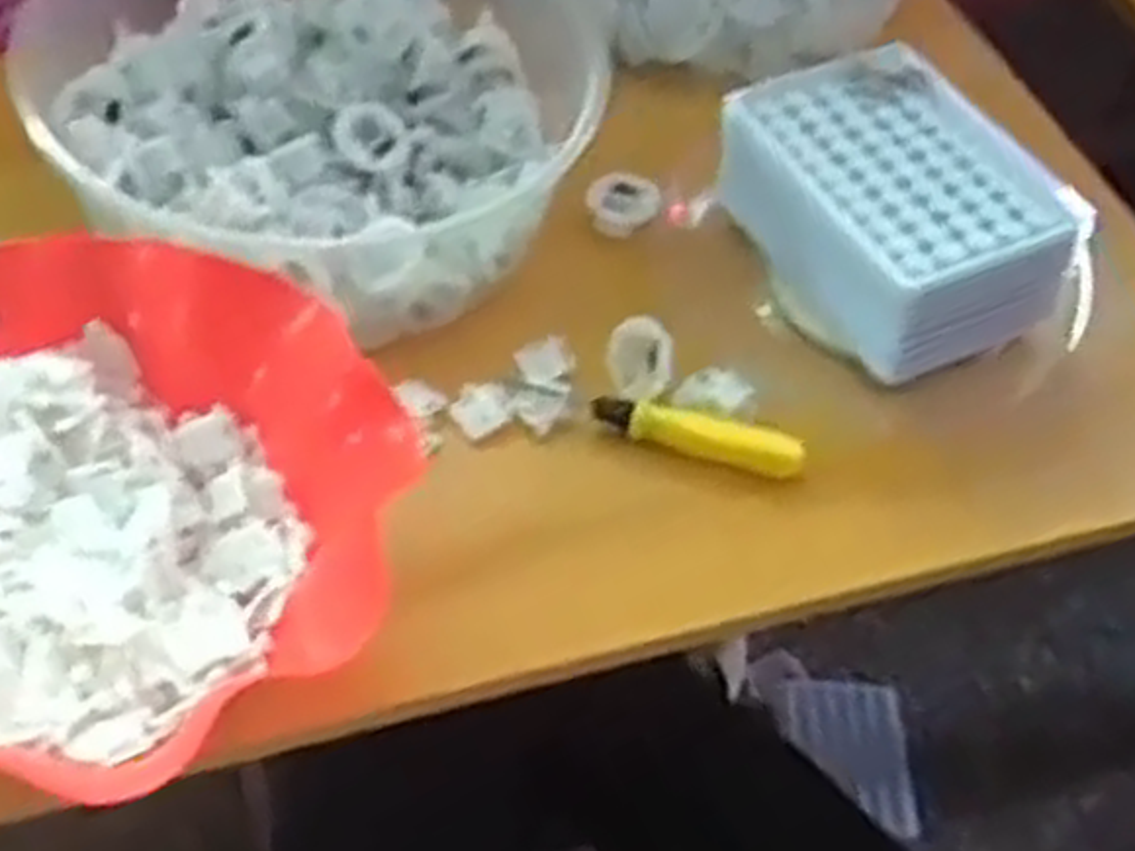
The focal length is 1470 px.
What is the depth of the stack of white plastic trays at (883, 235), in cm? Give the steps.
Opposite edges: (741, 88), (1020, 340)
Actual size across the line of sight ≈ 15.8 cm
Size in pixels = √((1020 − 741)² + (340 − 88)²) = 376 px
Distance = focal length × actual size / size in pixels = 1470 × 15.8 / 376 = 61.8 cm
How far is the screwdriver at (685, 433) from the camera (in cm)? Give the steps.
Opposite edges: (589, 407), (805, 464)
Actual size across the line of sight ≈ 8.7 cm
Size in pixels = √((805 − 589)² + (464 − 407)²) = 223 px
Distance = focal length × actual size / size in pixels = 1470 × 8.7 / 223 = 57.3 cm
